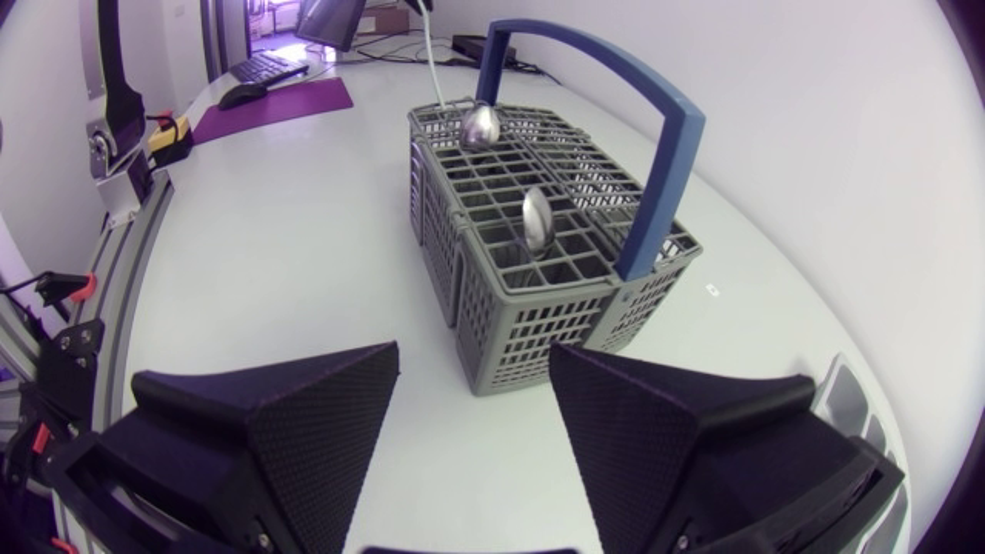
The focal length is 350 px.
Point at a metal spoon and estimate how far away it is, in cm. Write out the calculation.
Location: (480, 120)
Edges: (460, 125), (499, 125)
Span in pixels = 499 - 460 = 39 px
Actual span ≈ 2.7 cm
Depth = focal length * actual span / span in pixels = 350 * 2.7 / 39 = 24.2 cm
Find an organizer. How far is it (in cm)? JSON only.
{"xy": [579, 294], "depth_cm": 16.4}
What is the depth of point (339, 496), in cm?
7.0
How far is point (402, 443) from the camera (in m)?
0.204
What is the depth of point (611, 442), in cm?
6.8
